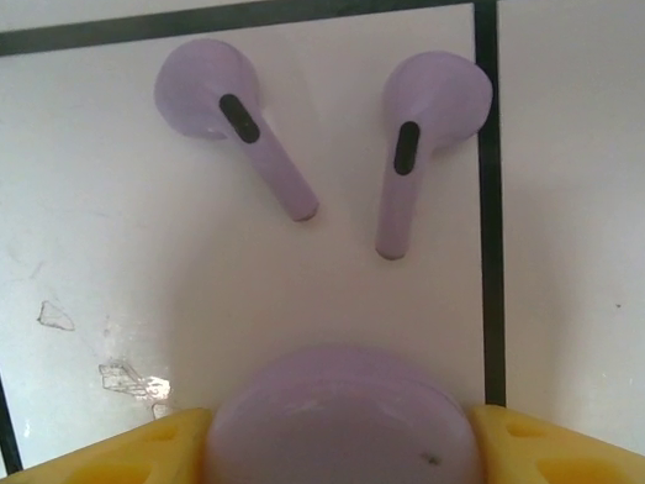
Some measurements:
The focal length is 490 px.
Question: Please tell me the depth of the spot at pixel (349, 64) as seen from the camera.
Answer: roughly 8.2 centimeters

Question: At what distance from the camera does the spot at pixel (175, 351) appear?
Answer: roughly 9.4 centimeters

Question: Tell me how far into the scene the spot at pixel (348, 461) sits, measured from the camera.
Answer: roughly 7.3 centimeters

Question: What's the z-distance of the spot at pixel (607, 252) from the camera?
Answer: roughly 8.5 centimeters

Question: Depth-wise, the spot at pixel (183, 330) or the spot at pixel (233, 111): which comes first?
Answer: the spot at pixel (233, 111)

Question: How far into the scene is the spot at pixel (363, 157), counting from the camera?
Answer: roughly 8.5 centimeters

